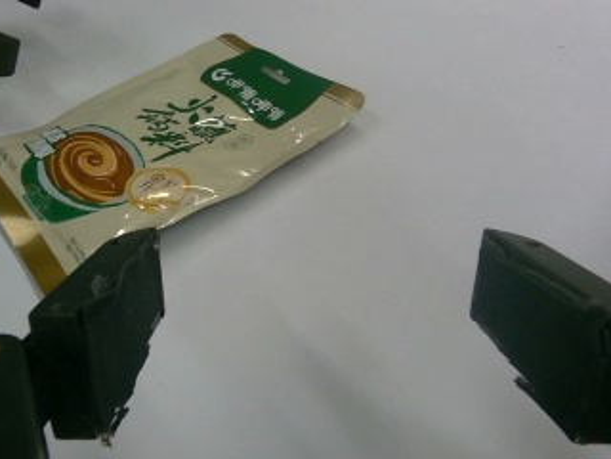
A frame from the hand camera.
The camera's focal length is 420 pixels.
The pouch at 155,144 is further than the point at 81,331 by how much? Measured from the camera, the pouch at 155,144 sits behind the point at 81,331 by 0.147 meters.
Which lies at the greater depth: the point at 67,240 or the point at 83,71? Measured from the camera, the farther of the point at 67,240 and the point at 83,71 is the point at 83,71.
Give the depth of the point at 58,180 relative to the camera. Along the camera's viewing axis, the point at 58,180 is 0.190 meters out.
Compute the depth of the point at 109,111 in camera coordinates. Relative to the camera, the point at 109,111 sits at a depth of 0.227 meters.
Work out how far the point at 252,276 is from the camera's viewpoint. Seen from the camera, the point at 252,276 lies at a depth of 0.183 meters.
